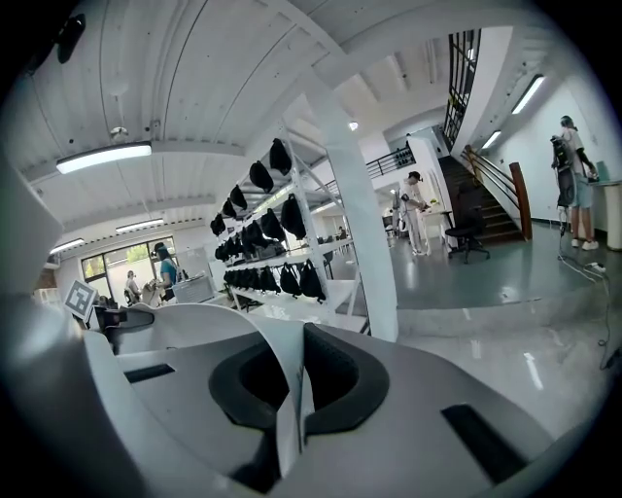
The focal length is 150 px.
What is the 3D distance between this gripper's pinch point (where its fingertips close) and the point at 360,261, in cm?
116.1

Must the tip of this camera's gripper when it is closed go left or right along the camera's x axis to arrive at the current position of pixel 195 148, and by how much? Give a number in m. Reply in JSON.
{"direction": "left", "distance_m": 1.500}

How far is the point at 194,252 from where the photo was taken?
12.977 ft

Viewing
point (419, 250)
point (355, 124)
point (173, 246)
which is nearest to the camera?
point (419, 250)

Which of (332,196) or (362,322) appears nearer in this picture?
(332,196)

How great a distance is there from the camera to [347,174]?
1100mm

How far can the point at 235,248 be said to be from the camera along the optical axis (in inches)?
61.36

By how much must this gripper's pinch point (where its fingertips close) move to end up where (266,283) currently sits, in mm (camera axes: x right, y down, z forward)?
(-346, 220, 1091)

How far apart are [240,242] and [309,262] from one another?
97.8 cm

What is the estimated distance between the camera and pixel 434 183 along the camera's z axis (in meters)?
2.151

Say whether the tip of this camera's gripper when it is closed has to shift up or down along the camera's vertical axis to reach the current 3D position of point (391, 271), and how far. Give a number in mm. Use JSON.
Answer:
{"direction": "down", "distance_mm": 125}

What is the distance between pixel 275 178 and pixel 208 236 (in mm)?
4142

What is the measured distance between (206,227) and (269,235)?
4574mm

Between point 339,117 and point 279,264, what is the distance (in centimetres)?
136.1

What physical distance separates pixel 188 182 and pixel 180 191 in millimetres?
381

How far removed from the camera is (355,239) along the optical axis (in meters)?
1.174

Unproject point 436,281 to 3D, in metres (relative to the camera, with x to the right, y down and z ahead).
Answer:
(1.471, 0.351, 1.366)

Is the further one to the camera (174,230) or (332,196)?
(174,230)

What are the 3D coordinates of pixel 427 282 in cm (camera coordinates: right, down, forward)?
(138.4, 36.9, 143.8)

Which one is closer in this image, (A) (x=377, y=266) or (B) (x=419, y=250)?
(A) (x=377, y=266)

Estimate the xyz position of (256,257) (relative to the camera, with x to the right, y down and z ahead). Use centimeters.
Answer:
(-63.8, 7.6, 172.7)

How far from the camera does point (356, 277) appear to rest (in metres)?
1.222

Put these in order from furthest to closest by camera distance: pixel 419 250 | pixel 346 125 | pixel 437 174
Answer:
1. pixel 419 250
2. pixel 437 174
3. pixel 346 125

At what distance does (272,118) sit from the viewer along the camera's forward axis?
1.418 m

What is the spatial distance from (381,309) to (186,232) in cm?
540.5

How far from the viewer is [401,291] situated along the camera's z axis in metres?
1.483

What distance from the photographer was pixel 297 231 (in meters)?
0.881
